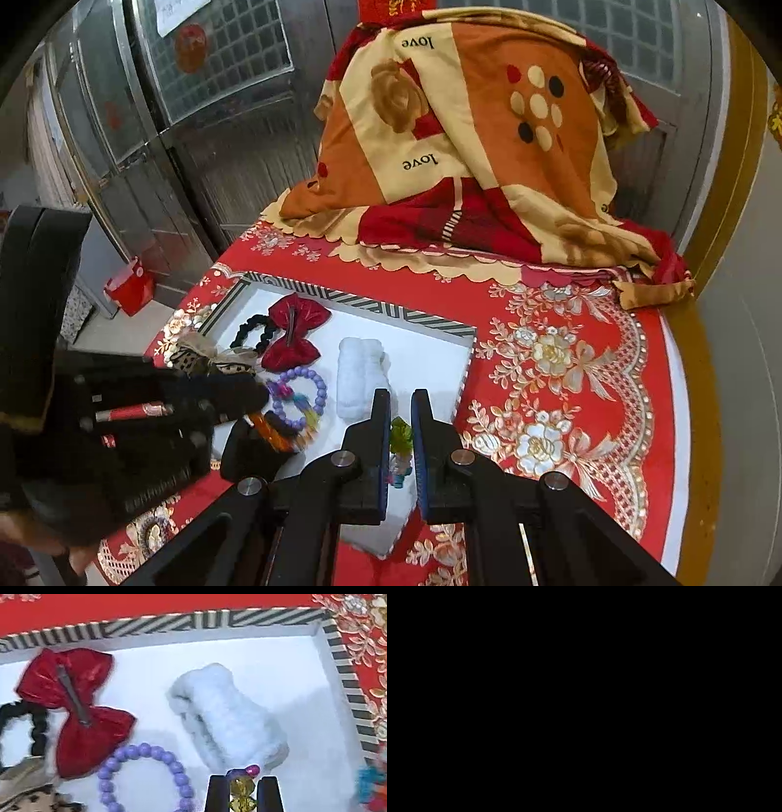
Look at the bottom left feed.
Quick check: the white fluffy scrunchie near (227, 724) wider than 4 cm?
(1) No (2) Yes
2
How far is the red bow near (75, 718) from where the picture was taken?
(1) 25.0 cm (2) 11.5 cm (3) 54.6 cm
1
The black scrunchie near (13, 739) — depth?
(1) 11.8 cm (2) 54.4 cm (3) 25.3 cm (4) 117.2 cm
3
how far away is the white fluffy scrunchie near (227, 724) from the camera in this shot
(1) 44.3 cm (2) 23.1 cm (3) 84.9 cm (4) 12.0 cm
2
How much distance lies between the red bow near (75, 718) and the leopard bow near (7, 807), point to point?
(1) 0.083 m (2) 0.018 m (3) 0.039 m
1
